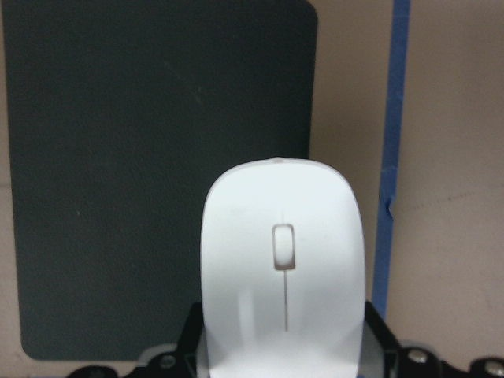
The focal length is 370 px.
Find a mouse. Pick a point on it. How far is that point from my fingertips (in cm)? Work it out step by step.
Where the fingertips would meet: pixel (280, 320), depth ≈ 16.0 cm
Mouse: pixel (282, 240), depth ≈ 12.6 cm
Forward = object depth − fingertip depth = 12.6 − 16.0 = -3.4 cm
Right of the fingertips ≈ -0.2 cm
Down from the fingertips ≈ -4.0 cm
Straight-line distance = √(forward² + right² + down²) = √((-3.4)² + (-0.2)² + (-4.0)²) = 5.3 cm
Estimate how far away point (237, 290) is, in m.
0.129
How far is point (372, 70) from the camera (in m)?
0.206
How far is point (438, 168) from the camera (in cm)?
21.7
